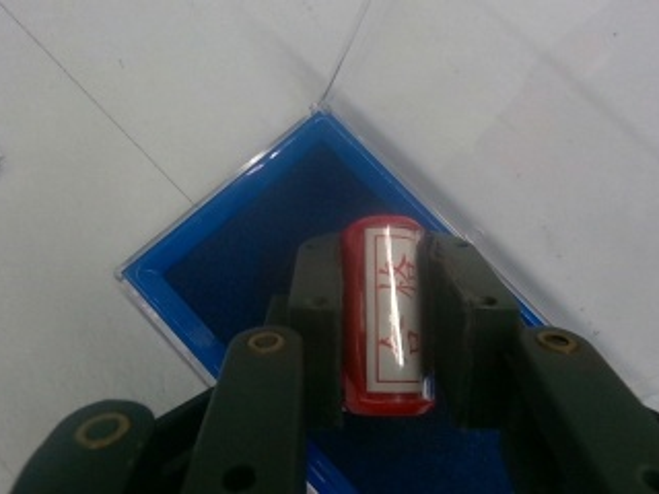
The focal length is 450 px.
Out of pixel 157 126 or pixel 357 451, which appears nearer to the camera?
pixel 357 451

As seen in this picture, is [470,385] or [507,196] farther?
[507,196]

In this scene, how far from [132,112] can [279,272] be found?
0.083 meters

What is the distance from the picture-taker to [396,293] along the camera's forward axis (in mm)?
90

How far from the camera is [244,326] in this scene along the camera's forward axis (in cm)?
13.3

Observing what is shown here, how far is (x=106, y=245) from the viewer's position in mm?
151

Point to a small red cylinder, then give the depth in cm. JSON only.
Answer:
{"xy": [386, 313], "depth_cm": 8.8}

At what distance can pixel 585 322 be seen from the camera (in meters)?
0.156

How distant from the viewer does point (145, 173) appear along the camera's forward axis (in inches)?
6.21

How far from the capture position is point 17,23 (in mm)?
169

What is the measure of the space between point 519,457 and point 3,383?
14.7 cm

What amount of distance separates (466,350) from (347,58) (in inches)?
5.42

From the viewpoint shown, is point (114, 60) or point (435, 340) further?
point (114, 60)

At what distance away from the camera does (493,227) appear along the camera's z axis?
162 millimetres

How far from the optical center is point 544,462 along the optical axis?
0.201 feet

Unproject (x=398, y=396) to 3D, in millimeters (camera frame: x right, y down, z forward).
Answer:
(13, 28, 84)

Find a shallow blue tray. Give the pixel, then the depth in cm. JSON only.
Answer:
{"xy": [217, 268], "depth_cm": 13.6}

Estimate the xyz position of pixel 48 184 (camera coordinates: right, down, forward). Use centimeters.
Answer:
(-9.5, -2.1, 15.4)

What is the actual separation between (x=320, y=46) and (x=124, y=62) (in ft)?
0.242
